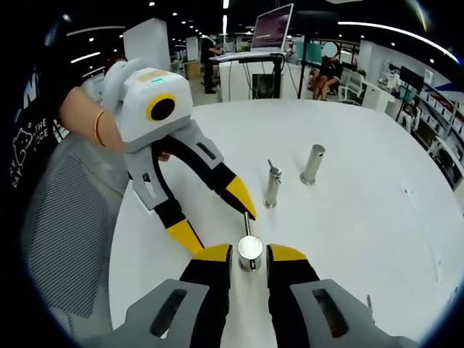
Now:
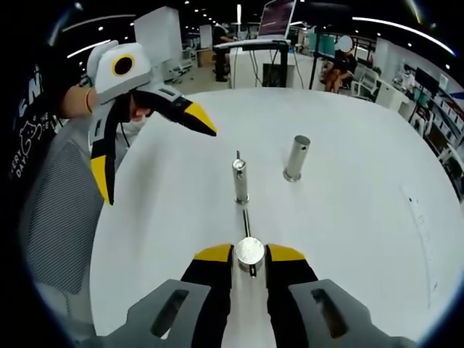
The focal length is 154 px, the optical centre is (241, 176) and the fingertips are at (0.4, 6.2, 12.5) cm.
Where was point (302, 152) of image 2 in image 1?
[319, 158]
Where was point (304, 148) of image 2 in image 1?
[321, 155]
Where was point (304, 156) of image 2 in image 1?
[320, 162]
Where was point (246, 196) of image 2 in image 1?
[275, 200]
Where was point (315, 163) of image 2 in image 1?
[323, 167]
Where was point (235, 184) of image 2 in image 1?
[268, 189]
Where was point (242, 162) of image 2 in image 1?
[278, 169]
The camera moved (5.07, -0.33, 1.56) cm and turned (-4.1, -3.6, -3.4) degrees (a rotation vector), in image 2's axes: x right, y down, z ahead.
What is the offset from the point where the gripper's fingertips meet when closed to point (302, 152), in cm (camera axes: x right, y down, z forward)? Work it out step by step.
Match in image 1: (319, 158)
Lens distortion: too large to triangulate
Depth by eye ≈ 17.1 cm
Right of the camera ≈ 7.2 cm
Down from the camera ≈ -2.9 cm
From the fingertips = (right, down, depth) − fingertips = (7.2, -2.9, 17.1) − (0.4, 6.2, 12.5) = (6.8, -9.1, 4.6) cm
Would closing now pinch that exact spot? no
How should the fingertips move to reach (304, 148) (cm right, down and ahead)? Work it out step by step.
Match in image 1: (321, 155)
Lens distortion: too large to triangulate
Depth by eye ≈ 16.8 cm
Right of the camera ≈ 7.4 cm
Down from the camera ≈ -3.4 cm
From the fingertips = (right, down, depth) − fingertips = (7.4, -3.4, 16.8) − (0.4, 6.2, 12.5) = (7.0, -9.6, 4.3) cm
Would closing now pinch that exact spot? no
